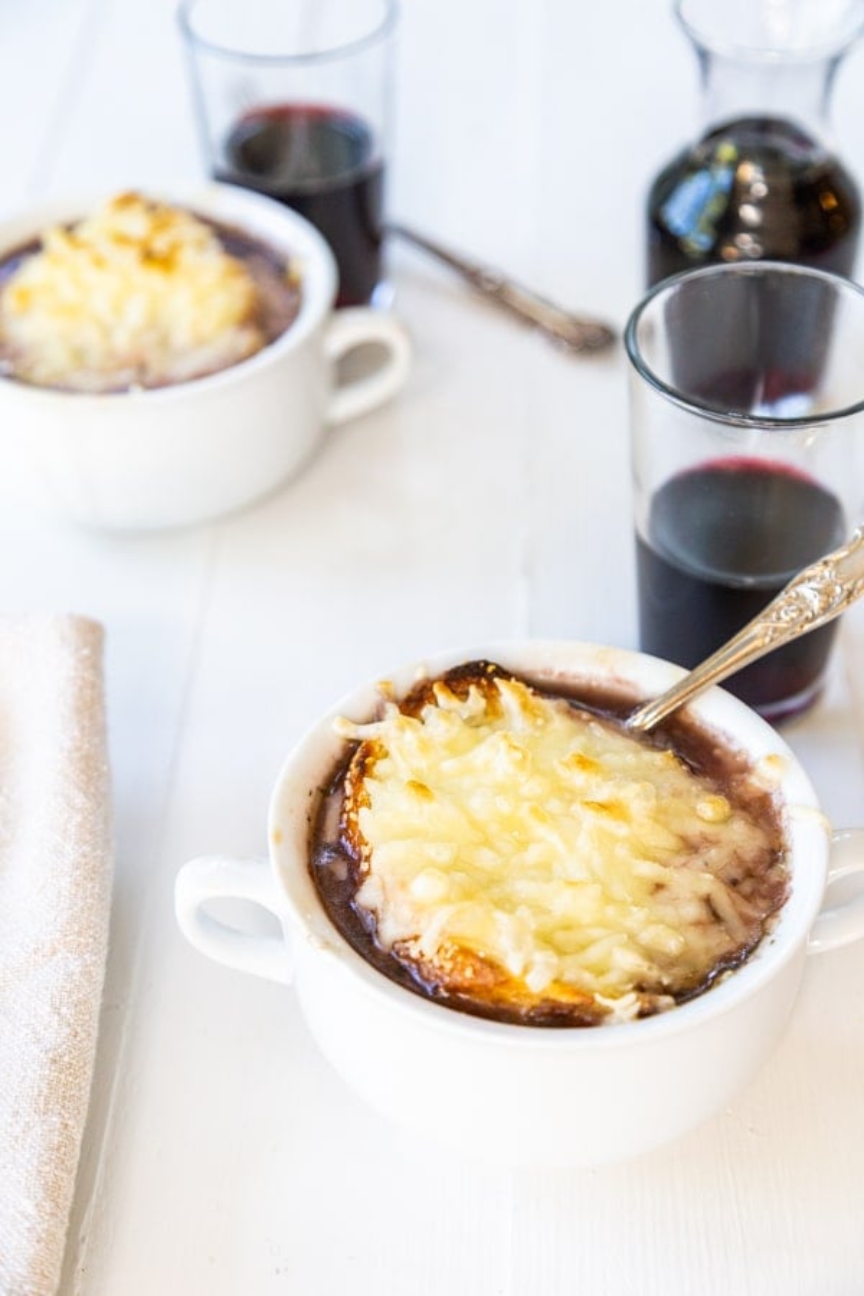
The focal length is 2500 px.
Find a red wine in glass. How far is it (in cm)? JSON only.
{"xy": [735, 570], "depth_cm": 64.4}
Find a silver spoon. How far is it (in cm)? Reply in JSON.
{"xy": [517, 300], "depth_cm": 82.5}
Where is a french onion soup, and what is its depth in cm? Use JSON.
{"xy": [543, 851], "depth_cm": 55.0}
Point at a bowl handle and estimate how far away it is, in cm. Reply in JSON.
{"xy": [221, 933], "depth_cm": 56.9}
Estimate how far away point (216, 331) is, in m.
0.73
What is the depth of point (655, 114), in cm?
93.0
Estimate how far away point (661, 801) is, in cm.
56.5
